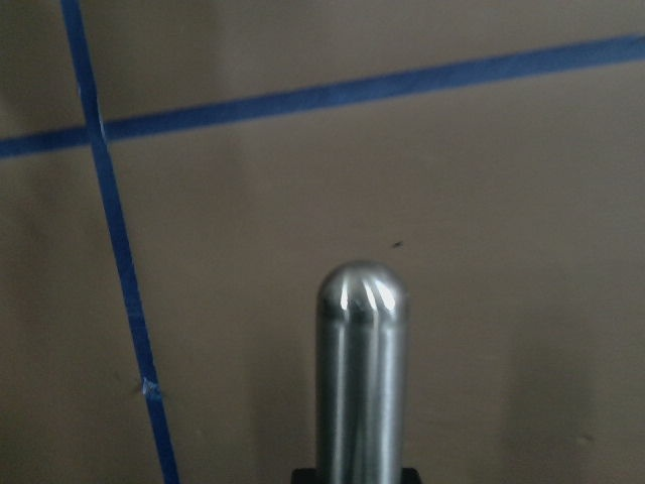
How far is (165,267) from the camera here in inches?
9.09

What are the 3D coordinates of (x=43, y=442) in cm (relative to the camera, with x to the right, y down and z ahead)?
(-16.2, 11.5, 27.1)

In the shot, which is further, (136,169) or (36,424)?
(36,424)

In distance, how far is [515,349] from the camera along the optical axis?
0.661 feet

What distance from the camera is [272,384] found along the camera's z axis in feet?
0.75

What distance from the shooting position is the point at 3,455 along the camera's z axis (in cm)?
28.0

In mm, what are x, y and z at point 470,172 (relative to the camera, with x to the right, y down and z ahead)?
(60, -29, 192)

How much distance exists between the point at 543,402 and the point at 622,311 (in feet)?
0.17

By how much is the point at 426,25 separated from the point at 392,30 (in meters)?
0.01

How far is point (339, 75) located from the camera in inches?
7.74

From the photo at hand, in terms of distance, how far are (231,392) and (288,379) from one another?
3.2 cm

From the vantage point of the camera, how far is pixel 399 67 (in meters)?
0.19

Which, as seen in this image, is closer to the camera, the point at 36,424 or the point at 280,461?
the point at 280,461

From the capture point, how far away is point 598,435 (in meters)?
0.20

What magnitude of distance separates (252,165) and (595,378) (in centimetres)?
17.3

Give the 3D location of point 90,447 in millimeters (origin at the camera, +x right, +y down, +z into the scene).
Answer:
(-132, 114, 264)

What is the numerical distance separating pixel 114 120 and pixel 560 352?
0.23 meters

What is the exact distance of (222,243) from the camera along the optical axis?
221mm

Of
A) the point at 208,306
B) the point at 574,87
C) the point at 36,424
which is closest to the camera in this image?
the point at 574,87

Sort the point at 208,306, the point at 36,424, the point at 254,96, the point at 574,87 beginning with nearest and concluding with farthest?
the point at 574,87
the point at 254,96
the point at 208,306
the point at 36,424

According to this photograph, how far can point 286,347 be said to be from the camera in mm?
223

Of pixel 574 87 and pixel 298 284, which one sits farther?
pixel 298 284

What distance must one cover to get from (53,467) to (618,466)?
0.30m
